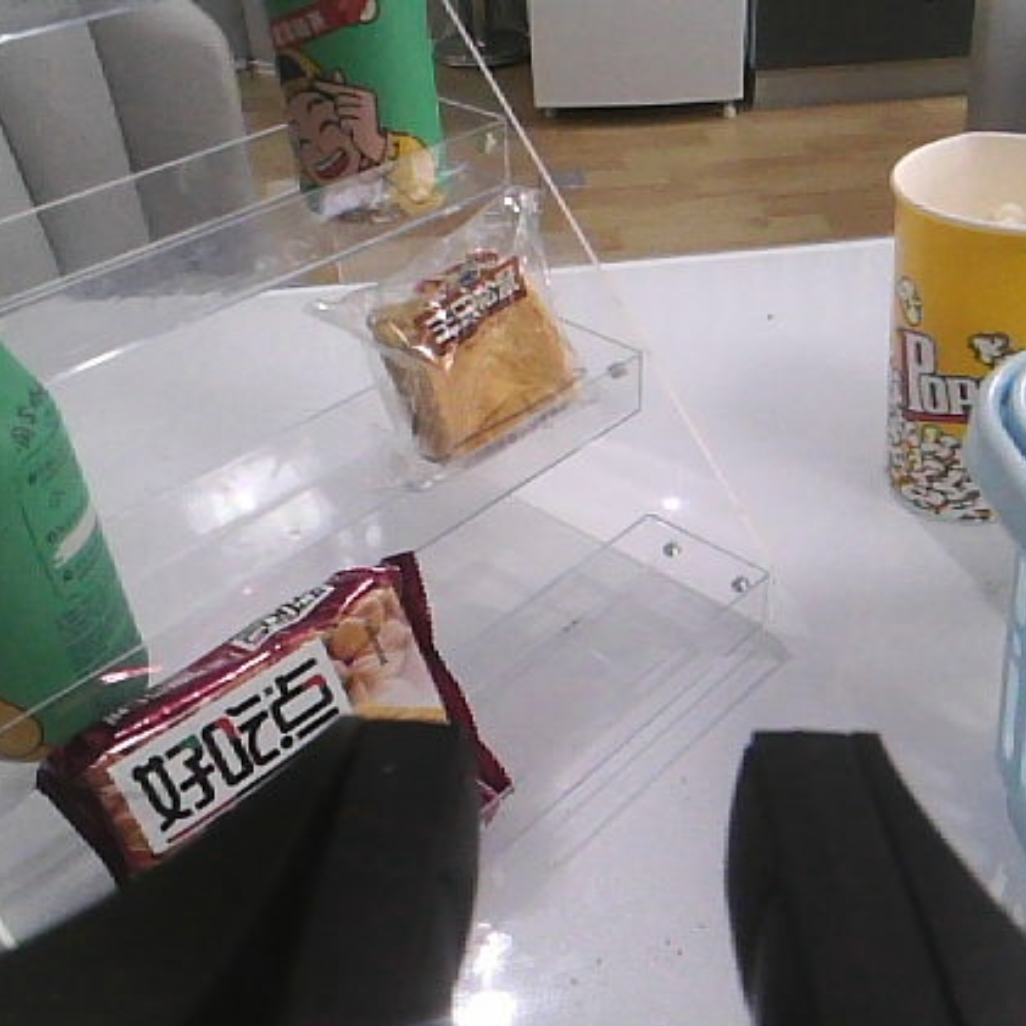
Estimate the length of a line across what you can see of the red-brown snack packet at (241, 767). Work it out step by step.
Real size ≈ 13.9 cm
Endpoints: (83, 835), (451, 678)
Apparent size = √((451 - 83)² + (835 - 678)²) = 400 px
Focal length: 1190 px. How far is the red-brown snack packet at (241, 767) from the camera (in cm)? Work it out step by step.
Depth = focal length · real size / apparent size = 1190 · 13.9 / 400 = 41.4 cm
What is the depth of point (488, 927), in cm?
46.5
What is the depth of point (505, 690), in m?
0.565
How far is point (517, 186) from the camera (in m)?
0.552
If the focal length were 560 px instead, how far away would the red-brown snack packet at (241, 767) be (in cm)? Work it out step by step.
Depth = focal length · real size / apparent size = 560 · 13.9 / 400 = 19.5 cm
